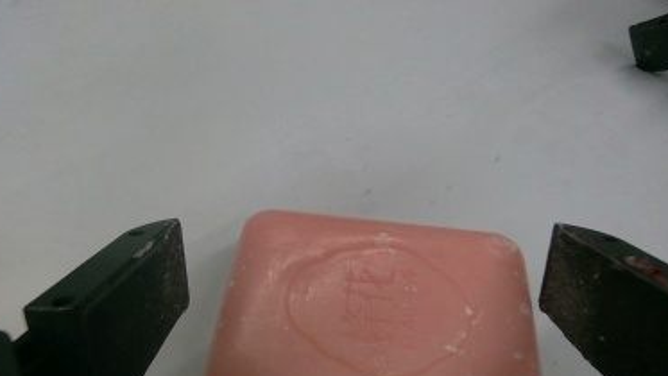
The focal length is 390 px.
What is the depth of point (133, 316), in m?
0.072
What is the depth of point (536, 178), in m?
0.145
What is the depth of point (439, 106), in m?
0.163
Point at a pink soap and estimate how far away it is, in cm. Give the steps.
Pixel: (375, 333)
Edge pixels: (220, 316), (533, 329)
Apparent span = √((533 - 220)² + (329 - 316)²) = 313 px
Real span ≈ 7.3 cm
Depth = focal length × real span / apparent span = 390 × 7.3 / 313 = 9.1 cm
